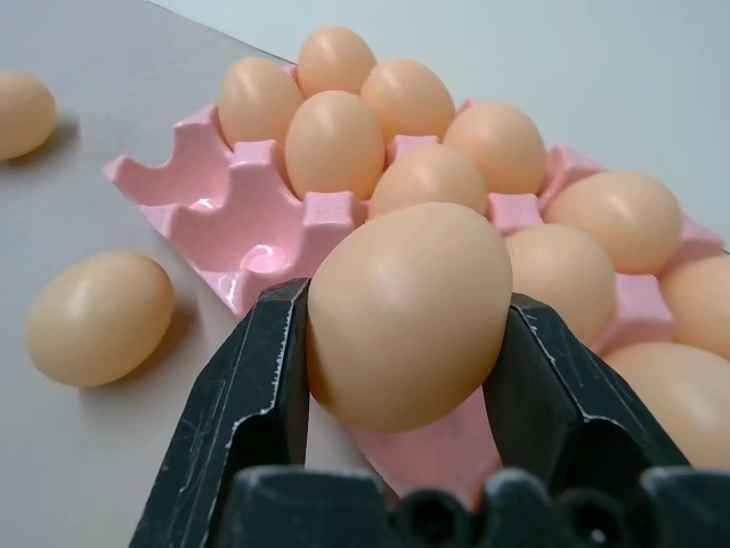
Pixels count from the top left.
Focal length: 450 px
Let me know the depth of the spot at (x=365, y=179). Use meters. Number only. 0.168
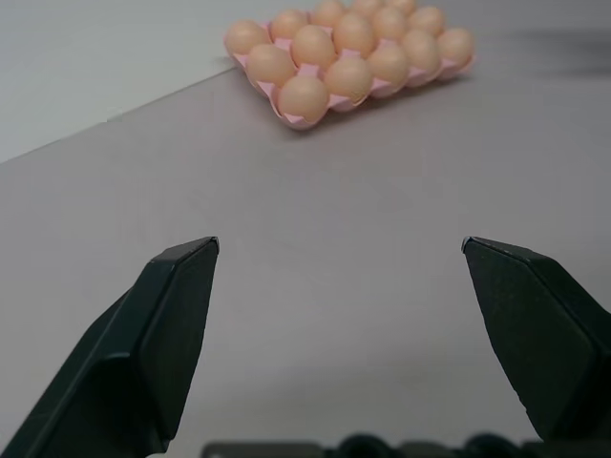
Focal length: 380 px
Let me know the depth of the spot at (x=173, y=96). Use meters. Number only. 0.348
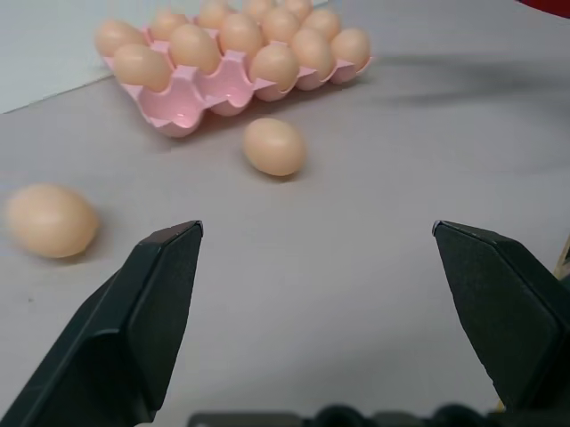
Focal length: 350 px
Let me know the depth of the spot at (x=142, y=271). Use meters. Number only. 0.068
